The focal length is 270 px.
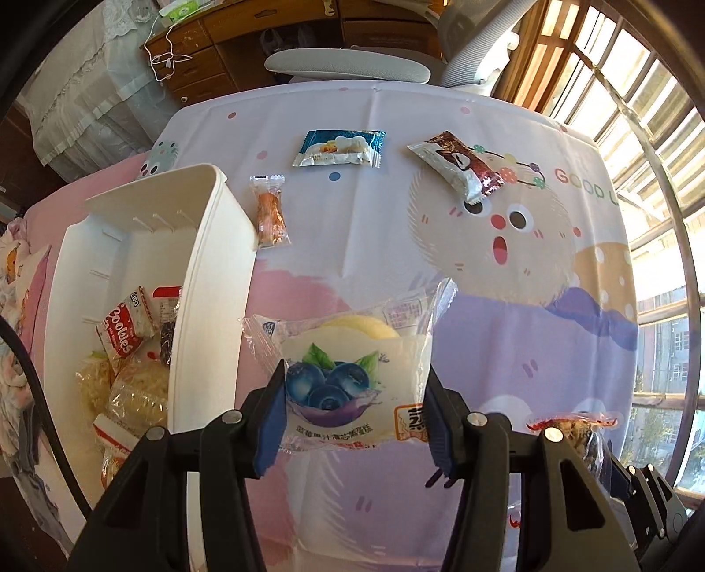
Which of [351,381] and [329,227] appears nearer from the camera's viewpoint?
[351,381]

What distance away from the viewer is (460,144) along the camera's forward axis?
210 millimetres

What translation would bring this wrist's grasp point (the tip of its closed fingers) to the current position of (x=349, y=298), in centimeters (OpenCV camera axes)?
(-0.1, -3.5, 7.5)

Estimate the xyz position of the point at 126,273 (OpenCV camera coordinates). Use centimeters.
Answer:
(-26.6, -3.0, 24.0)

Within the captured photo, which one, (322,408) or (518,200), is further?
(518,200)

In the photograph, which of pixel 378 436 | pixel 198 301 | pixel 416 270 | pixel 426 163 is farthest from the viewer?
pixel 426 163

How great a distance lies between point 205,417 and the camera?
0.484 ft

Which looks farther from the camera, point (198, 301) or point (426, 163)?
point (426, 163)

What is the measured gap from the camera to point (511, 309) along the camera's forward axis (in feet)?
0.62

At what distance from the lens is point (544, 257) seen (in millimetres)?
195

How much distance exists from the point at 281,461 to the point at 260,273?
0.514 feet

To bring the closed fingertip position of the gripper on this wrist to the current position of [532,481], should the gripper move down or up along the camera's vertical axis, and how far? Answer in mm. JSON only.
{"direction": "down", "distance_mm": 19}

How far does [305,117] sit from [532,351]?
326 mm

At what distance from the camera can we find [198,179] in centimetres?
15.9

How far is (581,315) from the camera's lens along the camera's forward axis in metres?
0.18

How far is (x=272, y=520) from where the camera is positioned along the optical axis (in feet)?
0.56

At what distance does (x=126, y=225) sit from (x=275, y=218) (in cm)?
20.1

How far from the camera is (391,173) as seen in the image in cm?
22.6

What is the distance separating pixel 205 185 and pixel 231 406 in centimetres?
17.1

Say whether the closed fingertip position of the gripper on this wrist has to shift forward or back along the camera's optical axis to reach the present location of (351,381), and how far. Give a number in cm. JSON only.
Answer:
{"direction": "back", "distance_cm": 3.3}

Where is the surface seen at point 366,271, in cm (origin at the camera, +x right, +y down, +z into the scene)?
(1.2, -2.1, 20.9)

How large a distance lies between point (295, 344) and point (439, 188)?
191 mm

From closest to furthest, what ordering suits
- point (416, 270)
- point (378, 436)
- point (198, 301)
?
point (378, 436), point (198, 301), point (416, 270)

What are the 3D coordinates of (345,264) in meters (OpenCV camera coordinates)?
(-0.004, -0.027, 0.212)

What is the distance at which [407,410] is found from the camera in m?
0.10

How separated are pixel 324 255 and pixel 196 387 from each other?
137 mm

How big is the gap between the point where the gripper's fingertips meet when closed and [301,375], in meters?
0.04
